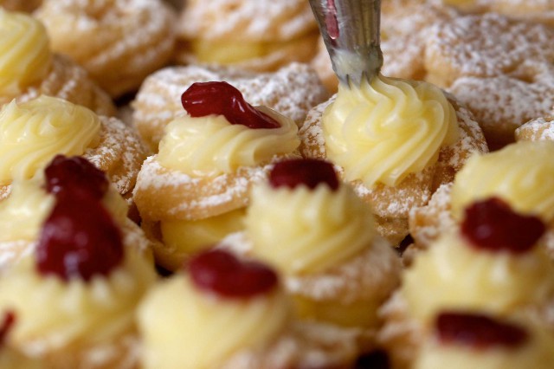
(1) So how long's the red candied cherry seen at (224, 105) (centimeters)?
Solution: It's about 2.8 centimeters long.
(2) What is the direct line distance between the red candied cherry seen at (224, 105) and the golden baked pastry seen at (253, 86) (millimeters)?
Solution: They're about 55 millimeters apart.
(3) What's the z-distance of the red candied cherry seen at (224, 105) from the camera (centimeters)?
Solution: I'd estimate 28.9 centimeters.
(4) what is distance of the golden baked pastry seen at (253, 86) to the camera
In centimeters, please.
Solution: Maybe 34.2 centimeters.
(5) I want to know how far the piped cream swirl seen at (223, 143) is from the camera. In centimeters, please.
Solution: Around 28.3 centimeters.
